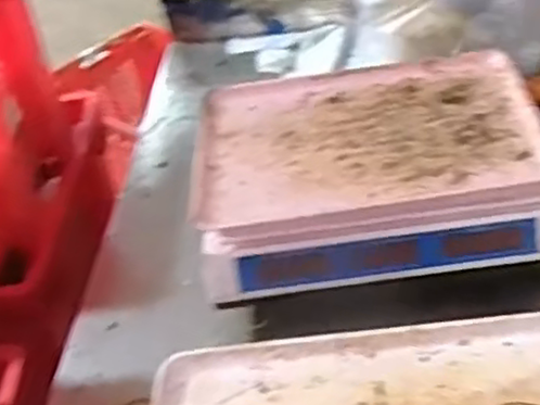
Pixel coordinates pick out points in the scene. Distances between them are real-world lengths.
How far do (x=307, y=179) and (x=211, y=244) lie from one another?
0.107m

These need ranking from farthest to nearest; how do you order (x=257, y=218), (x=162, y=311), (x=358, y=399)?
(x=162, y=311) → (x=257, y=218) → (x=358, y=399)

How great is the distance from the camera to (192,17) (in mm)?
1196

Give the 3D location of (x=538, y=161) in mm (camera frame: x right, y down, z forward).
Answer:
(246, -38, 673)

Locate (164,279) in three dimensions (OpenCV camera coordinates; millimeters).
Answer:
(-119, 88, 903)

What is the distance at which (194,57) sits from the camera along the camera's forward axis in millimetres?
1191

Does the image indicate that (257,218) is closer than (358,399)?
No

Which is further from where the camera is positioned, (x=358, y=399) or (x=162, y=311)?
(x=162, y=311)

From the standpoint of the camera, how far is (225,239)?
0.698 m

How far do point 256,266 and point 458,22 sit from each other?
17.16 inches

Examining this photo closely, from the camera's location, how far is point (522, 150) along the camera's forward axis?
68.9 cm

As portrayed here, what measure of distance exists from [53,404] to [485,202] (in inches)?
16.97

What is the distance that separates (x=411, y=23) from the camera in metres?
0.945

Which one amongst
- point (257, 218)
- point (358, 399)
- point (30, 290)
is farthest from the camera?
point (30, 290)

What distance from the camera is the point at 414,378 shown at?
528mm

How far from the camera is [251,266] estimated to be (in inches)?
27.80

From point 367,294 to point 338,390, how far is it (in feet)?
0.794

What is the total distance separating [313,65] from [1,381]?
1.920ft

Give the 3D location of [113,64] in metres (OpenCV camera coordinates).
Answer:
(-0.480, -0.430, 2.437)

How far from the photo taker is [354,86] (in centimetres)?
83.0

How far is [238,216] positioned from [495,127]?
0.265m

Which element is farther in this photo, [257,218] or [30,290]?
[30,290]

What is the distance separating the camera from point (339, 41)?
3.813 feet
